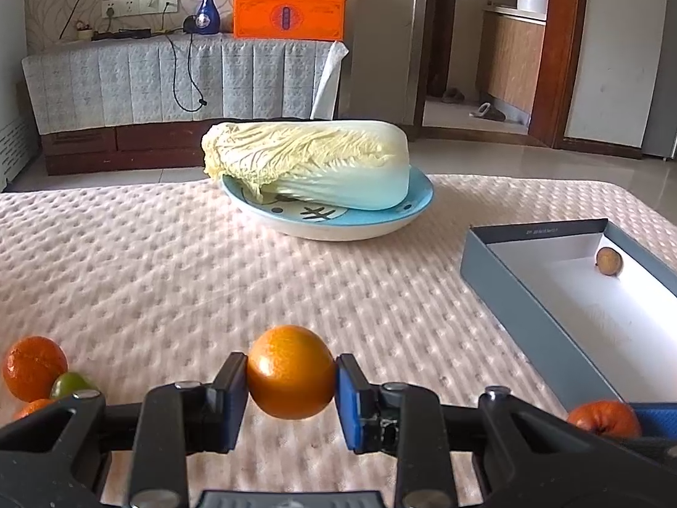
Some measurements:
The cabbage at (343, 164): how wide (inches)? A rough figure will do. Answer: 3 in
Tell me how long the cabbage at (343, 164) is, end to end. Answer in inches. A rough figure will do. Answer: 8 in
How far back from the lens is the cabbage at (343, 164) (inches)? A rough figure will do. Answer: 16 in
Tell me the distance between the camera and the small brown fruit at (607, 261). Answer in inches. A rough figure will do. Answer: 14 in
